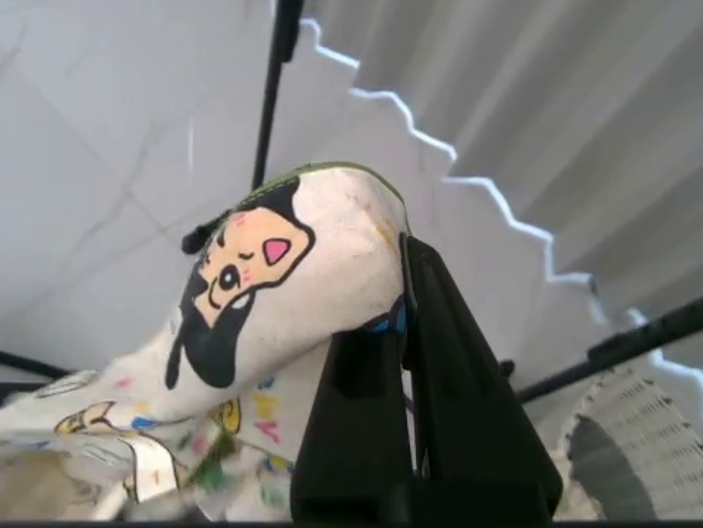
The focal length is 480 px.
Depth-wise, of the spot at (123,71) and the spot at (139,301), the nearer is the spot at (139,301).
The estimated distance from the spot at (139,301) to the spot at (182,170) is 36.3 centimeters.
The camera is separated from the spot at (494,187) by 141.3 centimeters.
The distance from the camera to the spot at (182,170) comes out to 119.0 centimeters.
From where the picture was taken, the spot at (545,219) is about 134.2 centimeters away.
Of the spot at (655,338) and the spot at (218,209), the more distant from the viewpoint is the spot at (218,209).
